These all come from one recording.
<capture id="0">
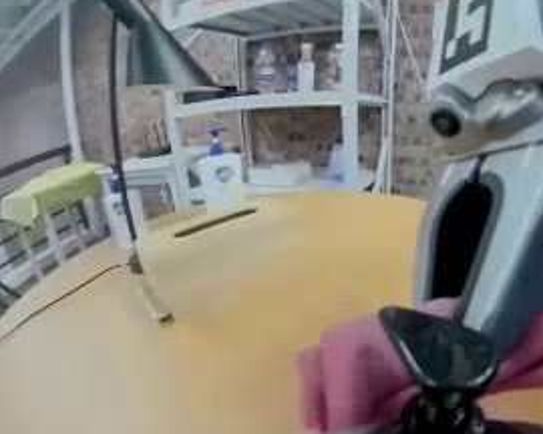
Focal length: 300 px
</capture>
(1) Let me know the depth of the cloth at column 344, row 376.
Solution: 8.9 cm
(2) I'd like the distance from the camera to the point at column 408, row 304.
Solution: 33.3 cm
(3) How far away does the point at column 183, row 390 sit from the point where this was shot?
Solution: 29.4 cm
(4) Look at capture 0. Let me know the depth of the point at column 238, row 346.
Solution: 33.6 cm
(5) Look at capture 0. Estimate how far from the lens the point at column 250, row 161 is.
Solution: 219.0 cm
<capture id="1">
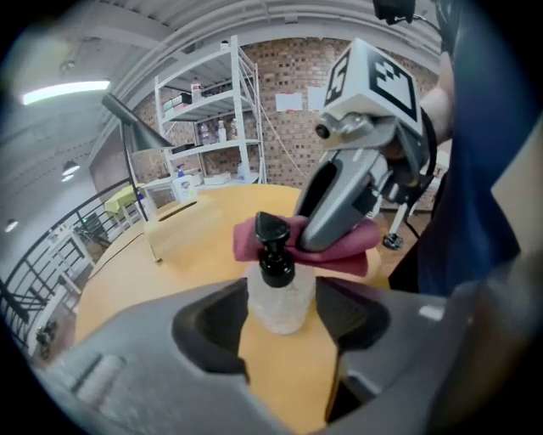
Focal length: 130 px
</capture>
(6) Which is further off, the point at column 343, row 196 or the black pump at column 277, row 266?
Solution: the point at column 343, row 196
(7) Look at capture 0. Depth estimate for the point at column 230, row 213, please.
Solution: 50.9 cm
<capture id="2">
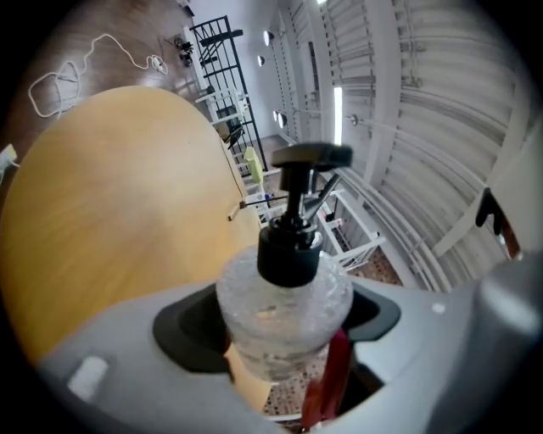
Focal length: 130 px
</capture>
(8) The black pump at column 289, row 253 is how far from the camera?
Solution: 6.8 cm
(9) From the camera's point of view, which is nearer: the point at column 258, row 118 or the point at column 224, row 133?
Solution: the point at column 224, row 133
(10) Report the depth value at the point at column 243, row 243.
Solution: 43.6 cm
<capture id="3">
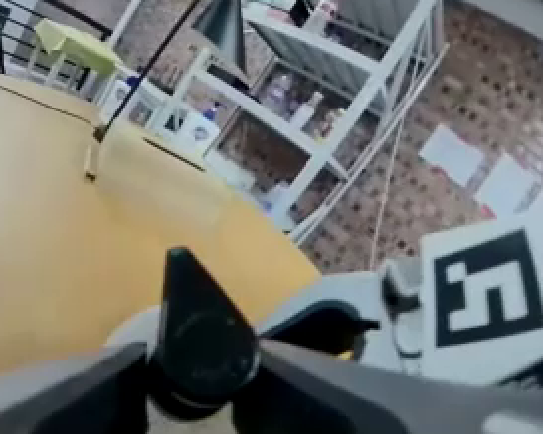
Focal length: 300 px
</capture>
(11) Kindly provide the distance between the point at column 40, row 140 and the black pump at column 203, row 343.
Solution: 45.9 cm
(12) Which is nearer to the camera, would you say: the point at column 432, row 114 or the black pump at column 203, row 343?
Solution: the black pump at column 203, row 343
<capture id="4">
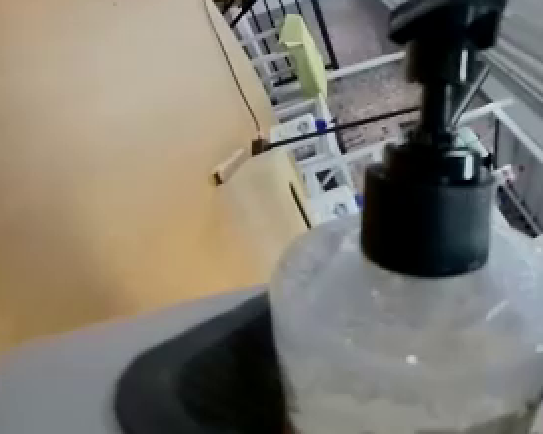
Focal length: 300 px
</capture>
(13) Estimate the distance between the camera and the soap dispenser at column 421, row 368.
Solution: 7.1 cm
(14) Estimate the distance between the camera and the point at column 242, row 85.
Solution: 62.4 cm
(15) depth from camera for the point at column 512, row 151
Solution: 137.2 cm
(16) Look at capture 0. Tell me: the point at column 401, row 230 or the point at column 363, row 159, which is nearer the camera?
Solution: the point at column 401, row 230
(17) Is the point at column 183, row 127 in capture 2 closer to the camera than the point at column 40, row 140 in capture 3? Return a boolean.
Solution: true
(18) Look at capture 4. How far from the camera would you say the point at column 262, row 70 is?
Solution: 307.9 cm
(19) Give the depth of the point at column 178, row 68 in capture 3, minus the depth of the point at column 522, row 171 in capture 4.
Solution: 104.9 cm
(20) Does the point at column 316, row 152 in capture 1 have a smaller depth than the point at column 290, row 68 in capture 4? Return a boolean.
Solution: true
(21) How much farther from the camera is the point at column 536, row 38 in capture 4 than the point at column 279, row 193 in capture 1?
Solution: 102.3 cm
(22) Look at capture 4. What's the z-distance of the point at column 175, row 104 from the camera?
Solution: 38.7 cm
